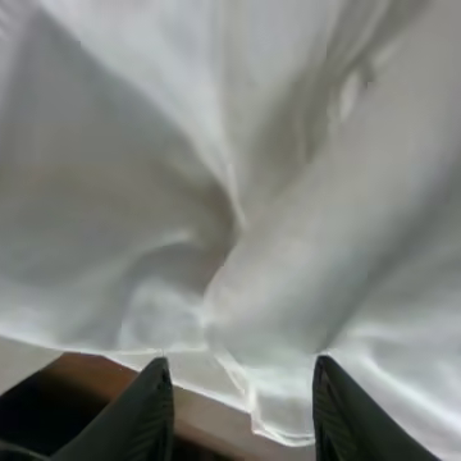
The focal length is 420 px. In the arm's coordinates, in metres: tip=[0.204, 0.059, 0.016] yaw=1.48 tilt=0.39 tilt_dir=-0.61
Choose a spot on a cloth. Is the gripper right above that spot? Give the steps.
Cloth: at (237, 186)
Where the gripper would land: (262, 287)
Offset right in the picture ≈ -0.009 m
Offset up in the picture ≈ 0.029 m
Picture right, in the arm's axes = (cos(yaw), sin(yaw)) = (cos(1.48), sin(1.48)) = (0.091, 0.996)
Picture up, in the arm's axes = (-sin(yaw), cos(yaw)) = (-0.996, 0.091)
Move = offset right × picture right + offset up × picture up = -0.009 × (0.091, 0.996) + 0.029 × (-0.996, 0.091) = (-0.030, -0.006) m
New position = tip + move = (0.204, 0.059) + (-0.030, -0.006) = (0.174, 0.053) m
Distance to move = √((-0.030)² + (-0.006)²) = 0.031 m
Lined up (within 0.02 m)? 0.031 ≥ 0.02, so no
